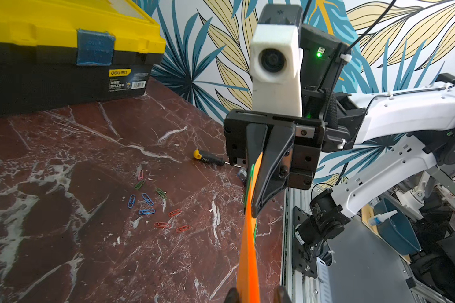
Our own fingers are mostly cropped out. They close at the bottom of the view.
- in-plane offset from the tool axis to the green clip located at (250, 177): 4 mm to the left, 13 mm up
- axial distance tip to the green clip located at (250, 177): 88 mm
